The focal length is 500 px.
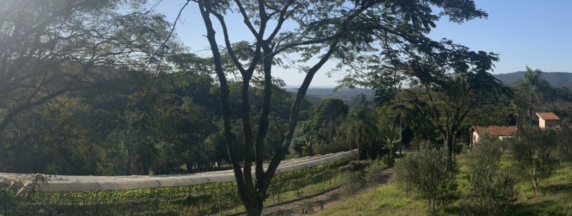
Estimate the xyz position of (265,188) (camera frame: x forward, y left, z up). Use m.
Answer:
(17.62, 0.48, -2.60)

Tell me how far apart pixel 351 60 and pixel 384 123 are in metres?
35.3

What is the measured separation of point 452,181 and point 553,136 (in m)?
6.65

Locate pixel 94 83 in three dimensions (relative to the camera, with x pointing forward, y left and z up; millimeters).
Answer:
(18429, 6044, 946)

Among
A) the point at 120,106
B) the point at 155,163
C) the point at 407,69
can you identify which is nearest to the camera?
the point at 407,69

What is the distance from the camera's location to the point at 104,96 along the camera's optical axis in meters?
19.0

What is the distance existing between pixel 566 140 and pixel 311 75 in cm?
920

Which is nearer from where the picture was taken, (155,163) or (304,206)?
(304,206)

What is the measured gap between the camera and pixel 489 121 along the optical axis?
37.3 m

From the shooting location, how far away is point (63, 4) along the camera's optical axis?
641 inches

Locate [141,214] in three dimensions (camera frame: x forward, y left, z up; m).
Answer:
(27.28, 6.58, -5.01)

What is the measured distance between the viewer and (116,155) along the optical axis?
171 feet

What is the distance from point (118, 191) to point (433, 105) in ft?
84.8

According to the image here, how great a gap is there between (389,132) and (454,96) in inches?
1836

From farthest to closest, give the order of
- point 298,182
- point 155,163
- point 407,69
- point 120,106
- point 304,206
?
point 155,163, point 298,182, point 304,206, point 120,106, point 407,69

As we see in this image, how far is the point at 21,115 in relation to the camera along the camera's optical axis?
21.8 m

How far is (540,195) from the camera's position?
18.5m

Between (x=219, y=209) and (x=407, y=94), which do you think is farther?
(x=219, y=209)

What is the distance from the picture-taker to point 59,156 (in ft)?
74.8

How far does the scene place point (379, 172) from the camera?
3364 cm

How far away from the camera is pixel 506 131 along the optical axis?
182 ft

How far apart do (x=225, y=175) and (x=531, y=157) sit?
23.3 m

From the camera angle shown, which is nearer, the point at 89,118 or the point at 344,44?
the point at 344,44
